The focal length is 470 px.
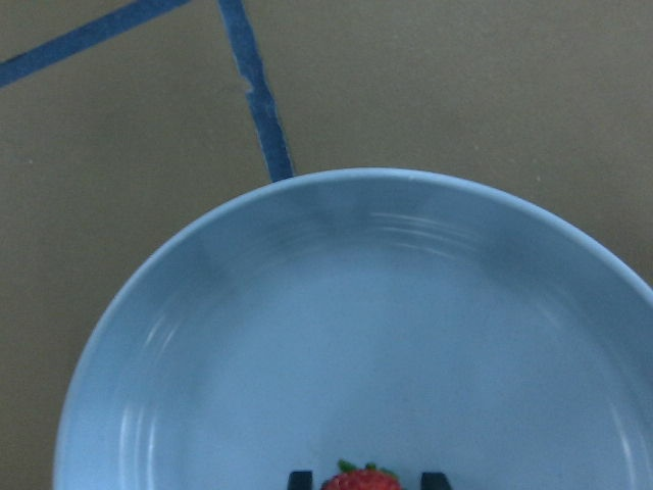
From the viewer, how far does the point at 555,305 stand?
5.57 inches

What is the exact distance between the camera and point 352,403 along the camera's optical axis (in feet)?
0.51

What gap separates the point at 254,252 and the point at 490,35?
4.17 inches

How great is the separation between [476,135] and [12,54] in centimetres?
18.5

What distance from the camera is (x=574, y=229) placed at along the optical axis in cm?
13.6

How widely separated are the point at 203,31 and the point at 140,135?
45mm

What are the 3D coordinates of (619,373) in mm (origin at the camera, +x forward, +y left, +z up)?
(137, -85, -38)

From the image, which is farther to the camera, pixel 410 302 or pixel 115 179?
pixel 115 179

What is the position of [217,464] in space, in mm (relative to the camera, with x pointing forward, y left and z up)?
(163, 38, -77)

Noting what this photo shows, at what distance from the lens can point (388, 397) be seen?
6.04 inches

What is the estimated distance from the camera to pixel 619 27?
148 mm

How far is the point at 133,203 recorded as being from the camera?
0.18 metres

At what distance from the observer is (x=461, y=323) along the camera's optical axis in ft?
0.49

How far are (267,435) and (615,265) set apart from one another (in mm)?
121

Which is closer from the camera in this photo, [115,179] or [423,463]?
[423,463]

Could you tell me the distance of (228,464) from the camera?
162mm

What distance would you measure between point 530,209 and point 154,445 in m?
0.15

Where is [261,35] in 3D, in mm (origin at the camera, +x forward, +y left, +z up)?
(171, 24, 75)

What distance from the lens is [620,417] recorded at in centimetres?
13.8

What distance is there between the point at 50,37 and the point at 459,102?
16.2 centimetres

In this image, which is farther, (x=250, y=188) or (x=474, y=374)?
(x=250, y=188)
